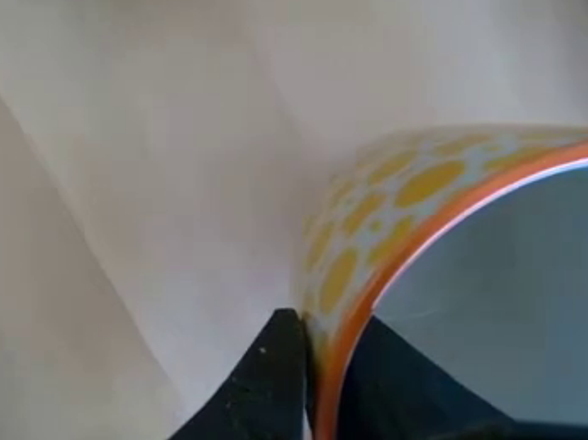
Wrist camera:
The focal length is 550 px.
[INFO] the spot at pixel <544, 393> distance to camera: 14.0 centimeters
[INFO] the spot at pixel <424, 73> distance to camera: 23.4 centimeters
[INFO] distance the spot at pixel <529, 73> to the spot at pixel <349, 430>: 21.9 centimeters
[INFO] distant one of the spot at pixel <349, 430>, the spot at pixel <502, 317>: the spot at pixel <502, 317>
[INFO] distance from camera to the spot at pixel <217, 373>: 22.5 centimeters
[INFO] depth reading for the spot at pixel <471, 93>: 24.2 centimeters
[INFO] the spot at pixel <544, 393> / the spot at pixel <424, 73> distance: 14.0 centimeters
